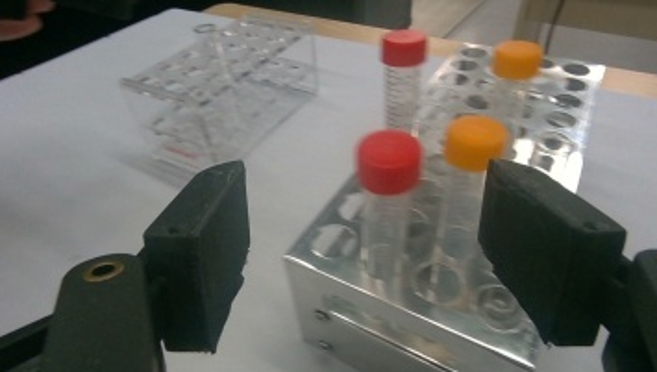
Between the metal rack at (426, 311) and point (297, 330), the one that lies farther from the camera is point (297, 330).
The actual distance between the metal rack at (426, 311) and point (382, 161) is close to 6.5 cm.
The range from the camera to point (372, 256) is 15.2 cm.
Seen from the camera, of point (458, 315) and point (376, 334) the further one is point (376, 334).
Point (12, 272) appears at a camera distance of 26.8 cm.
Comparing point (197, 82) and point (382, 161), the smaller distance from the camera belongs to point (382, 161).
